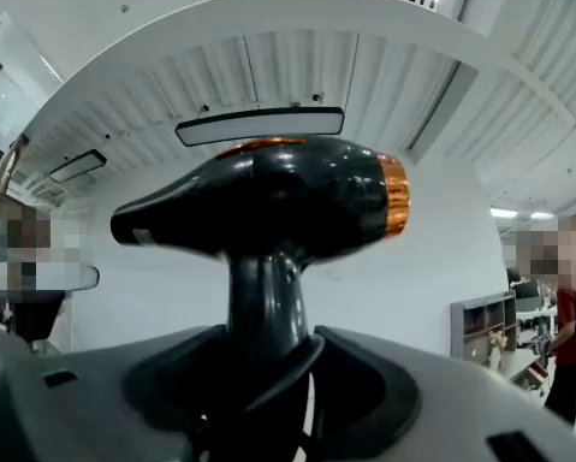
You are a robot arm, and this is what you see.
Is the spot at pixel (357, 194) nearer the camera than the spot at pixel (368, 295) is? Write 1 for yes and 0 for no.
1
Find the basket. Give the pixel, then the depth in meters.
I can't spot any basket.
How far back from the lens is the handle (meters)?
Maybe 0.07 m.
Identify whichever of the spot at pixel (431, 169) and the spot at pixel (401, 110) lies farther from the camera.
That would be the spot at pixel (431, 169).
